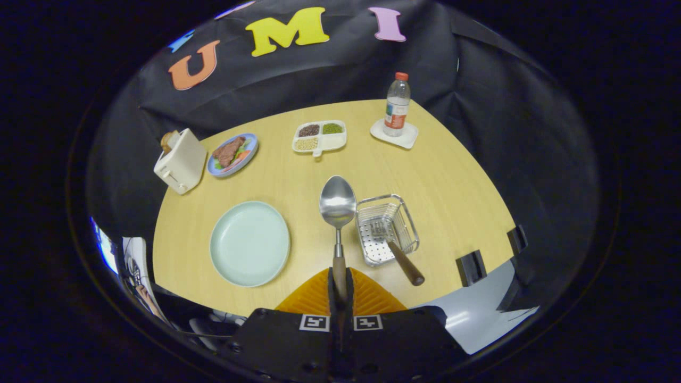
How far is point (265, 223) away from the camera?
0.336 m

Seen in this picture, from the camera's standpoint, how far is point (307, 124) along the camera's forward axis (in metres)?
0.547

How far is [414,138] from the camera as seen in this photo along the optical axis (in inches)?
18.38

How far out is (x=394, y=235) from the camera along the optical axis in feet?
1.008

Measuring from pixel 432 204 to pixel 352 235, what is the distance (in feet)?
0.636

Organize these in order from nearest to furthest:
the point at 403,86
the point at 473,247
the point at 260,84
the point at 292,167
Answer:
1. the point at 473,247
2. the point at 403,86
3. the point at 292,167
4. the point at 260,84

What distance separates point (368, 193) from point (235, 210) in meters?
0.316

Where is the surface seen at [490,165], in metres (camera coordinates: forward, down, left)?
(0.632, -0.175, -0.750)

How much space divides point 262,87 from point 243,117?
0.208m

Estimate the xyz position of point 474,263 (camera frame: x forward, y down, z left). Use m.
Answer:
(0.239, 0.155, -0.257)

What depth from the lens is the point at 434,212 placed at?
1.102 ft

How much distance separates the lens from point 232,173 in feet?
1.419

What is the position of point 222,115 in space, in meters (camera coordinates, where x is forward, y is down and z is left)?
(0.605, -0.469, 0.628)

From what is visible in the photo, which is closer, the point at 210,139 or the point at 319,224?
the point at 319,224

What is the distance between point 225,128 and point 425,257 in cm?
105.2

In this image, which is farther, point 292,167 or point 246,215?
point 292,167

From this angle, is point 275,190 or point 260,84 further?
point 260,84

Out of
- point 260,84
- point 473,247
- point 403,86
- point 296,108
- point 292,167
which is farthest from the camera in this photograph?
point 296,108

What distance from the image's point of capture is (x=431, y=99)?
73.5 cm

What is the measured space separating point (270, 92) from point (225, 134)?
311 mm

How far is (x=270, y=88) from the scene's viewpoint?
1.924 ft

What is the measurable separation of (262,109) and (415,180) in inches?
30.99

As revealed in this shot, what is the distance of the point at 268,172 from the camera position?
441mm
